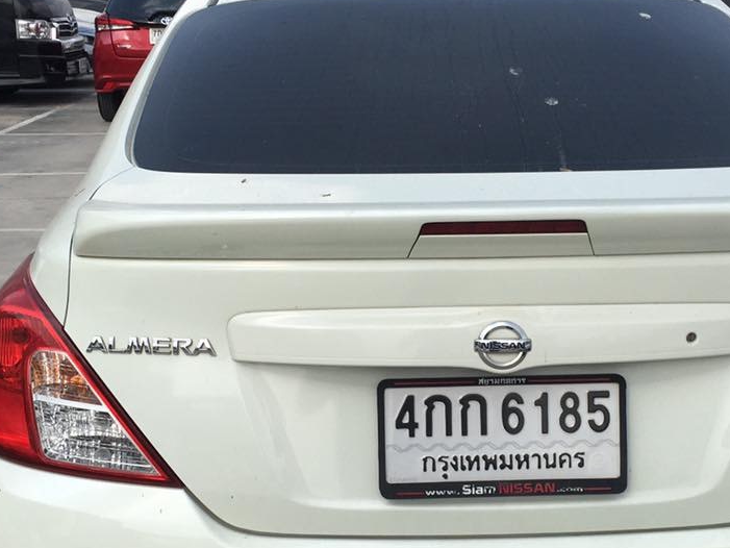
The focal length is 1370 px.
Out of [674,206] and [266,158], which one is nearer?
[674,206]

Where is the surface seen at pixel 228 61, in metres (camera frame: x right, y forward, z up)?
(-0.28, 2.94, 0.44)

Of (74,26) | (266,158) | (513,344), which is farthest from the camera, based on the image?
(74,26)

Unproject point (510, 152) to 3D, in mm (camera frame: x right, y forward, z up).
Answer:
(268, 2536, 221)

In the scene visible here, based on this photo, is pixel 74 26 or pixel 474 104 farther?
pixel 74 26

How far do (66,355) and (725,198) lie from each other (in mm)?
1084

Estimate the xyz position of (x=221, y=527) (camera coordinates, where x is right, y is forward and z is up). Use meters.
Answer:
(-0.23, 2.16, -0.40)

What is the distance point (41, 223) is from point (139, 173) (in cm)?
703

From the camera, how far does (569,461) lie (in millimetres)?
2140

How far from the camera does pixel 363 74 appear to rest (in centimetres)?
284

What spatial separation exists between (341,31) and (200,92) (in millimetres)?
378

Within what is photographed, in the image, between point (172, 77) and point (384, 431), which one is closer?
point (384, 431)

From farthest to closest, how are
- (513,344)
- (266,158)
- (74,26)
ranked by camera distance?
(74,26) → (266,158) → (513,344)

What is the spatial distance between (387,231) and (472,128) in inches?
22.8

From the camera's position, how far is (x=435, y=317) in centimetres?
210

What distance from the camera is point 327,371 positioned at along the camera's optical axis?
2.13 metres

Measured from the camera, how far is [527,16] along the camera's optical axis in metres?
3.08

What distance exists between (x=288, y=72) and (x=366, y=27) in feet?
0.86

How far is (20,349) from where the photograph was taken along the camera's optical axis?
227 centimetres

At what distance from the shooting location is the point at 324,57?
2920mm

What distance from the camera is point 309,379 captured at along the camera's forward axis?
2.13m

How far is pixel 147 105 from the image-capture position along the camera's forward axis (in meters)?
2.85

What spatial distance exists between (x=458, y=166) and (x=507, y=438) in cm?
57
